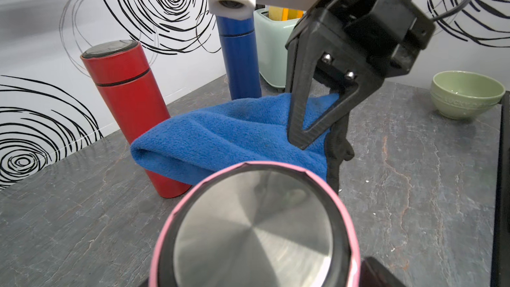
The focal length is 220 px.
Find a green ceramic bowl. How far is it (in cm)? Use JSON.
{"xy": [470, 100], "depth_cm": 40.3}
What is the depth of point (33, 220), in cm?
36.0
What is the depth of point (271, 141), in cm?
16.2
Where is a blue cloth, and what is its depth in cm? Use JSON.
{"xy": [206, 139], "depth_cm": 15.6}
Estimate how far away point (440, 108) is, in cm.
45.6
